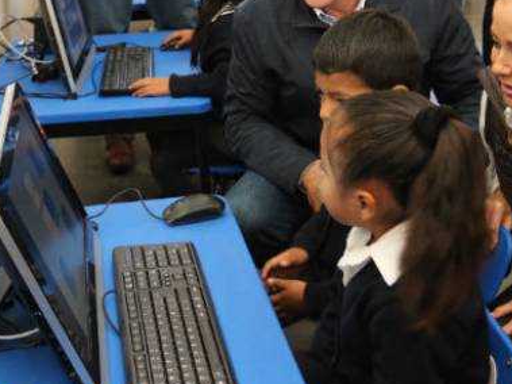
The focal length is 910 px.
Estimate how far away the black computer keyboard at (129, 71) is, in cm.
279.5
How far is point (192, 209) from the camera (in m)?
1.792
